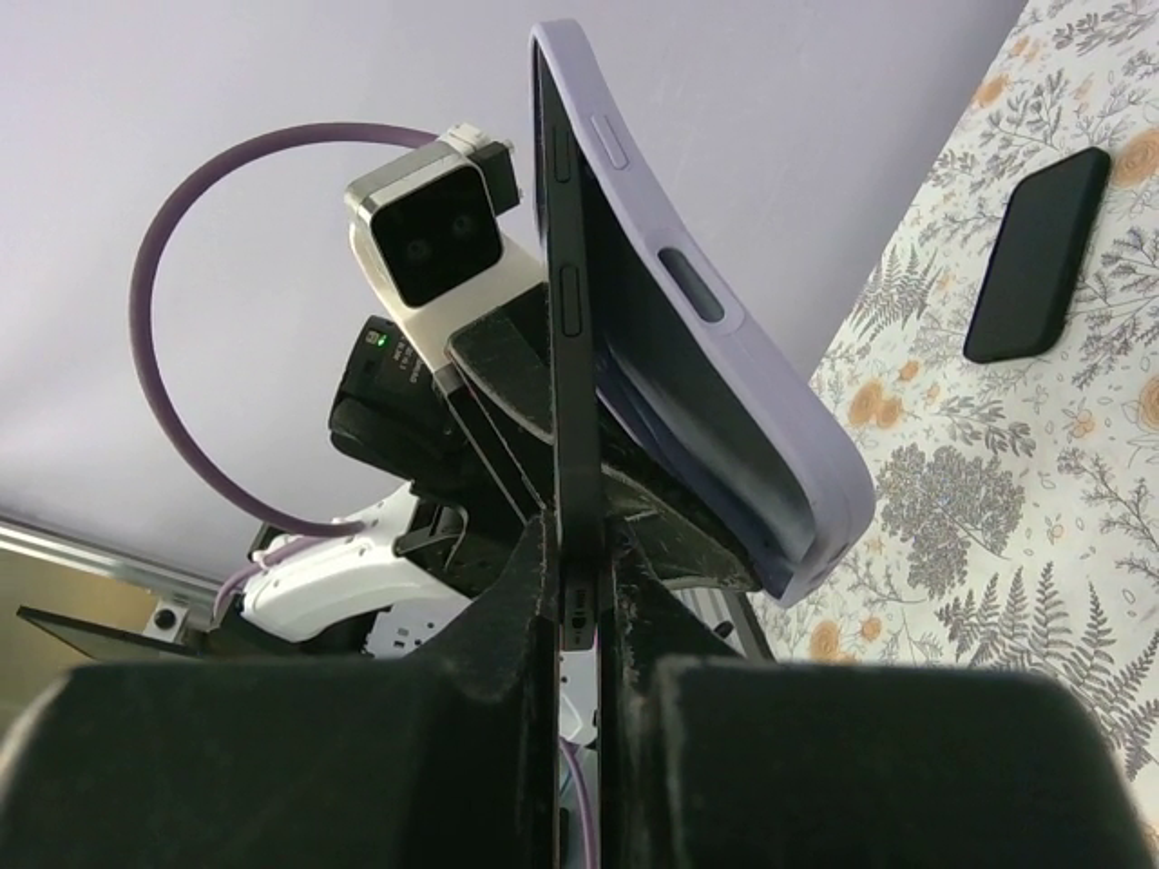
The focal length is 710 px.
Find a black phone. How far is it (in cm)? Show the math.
Pixel: (1036, 257)
Edge pixels: (1007, 358), (1066, 160)
Size in the image = √((1066 − 1007)² + (358 − 160)²) = 207 px
Real size ≈ 15.0 cm
Distance = focal length × real size / size in the image = 710 × 15.0 / 207 = 51.4 cm
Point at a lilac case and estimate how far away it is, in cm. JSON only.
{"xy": [747, 460], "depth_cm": 17.2}
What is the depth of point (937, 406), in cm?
55.1
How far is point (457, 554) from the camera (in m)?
0.359
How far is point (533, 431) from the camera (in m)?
0.216
